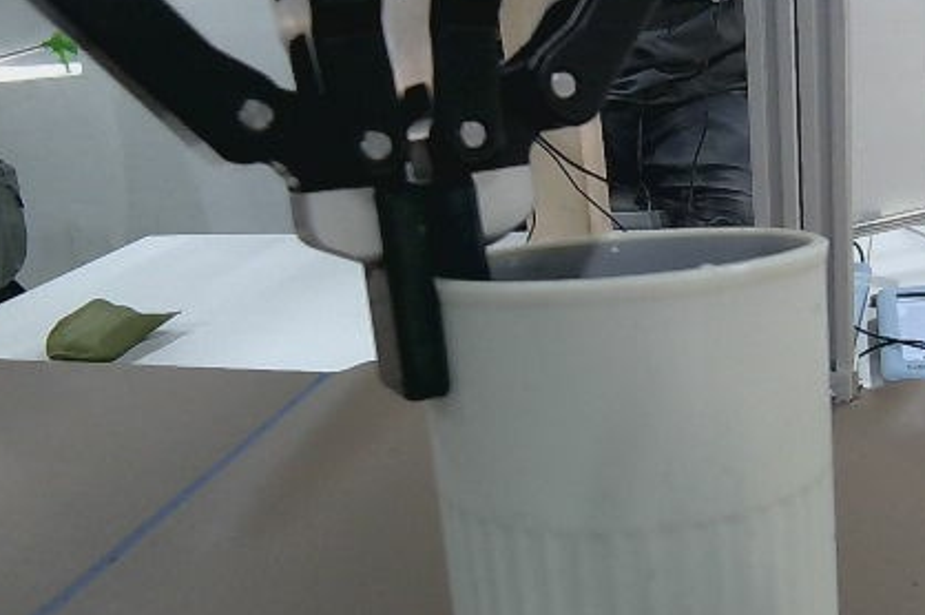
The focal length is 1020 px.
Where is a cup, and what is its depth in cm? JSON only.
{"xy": [634, 419], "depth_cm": 18.0}
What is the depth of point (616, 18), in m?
0.202
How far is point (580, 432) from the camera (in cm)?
18.2
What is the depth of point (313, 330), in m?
1.225
